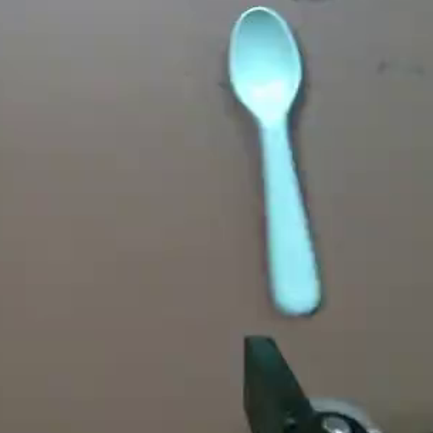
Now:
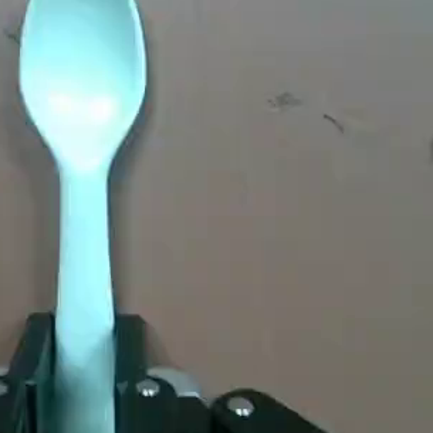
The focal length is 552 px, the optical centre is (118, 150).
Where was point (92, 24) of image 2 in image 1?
[260, 61]
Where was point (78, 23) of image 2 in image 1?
[253, 63]
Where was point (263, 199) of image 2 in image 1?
[386, 124]
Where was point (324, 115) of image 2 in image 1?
[408, 67]
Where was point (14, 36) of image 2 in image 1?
[220, 80]
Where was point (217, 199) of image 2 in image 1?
[359, 132]
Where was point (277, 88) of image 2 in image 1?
[375, 61]
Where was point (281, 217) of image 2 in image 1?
[400, 131]
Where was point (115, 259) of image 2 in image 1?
[311, 180]
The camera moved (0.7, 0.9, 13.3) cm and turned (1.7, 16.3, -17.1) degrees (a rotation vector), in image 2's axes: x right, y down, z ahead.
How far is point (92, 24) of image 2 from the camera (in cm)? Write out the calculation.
Same point in image 1: (260, 61)
Lens distortion: small
Without the rotation = (260, 61) rotated by (-1.7, -16.3, 17.1) degrees = (119, 102)
Disparity in y = 102 - 24 = 78 px
Pixels from centre = 102 - 150 = -48 px
Depth = (focal length * move down - pixels from centre * move ahead) / disparity = (552 * 0.9 - (-48) * 13.3) / 78 = (496.8 - (-638.4)) / 78 = 1135.2 / 78 = 14.6 cm
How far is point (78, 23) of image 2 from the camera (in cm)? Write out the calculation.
Same point in image 1: (253, 63)
Lens distortion: small
Without the rotation = (253, 63) rotated by (-1.7, -16.3, 17.1) degrees = (112, 101)
Disparity in y = 101 - 23 = 78 px
Pixels from centre = 101 - 150 = -49 px
Depth = (focal length * move down - pixels from centre * move ahead) / disparity = (552 * 0.9 - (-49) * 13.3) / 78 = (496.8 - (-651.7)) / 78 = 1148.5 / 78 = 14.7 cm
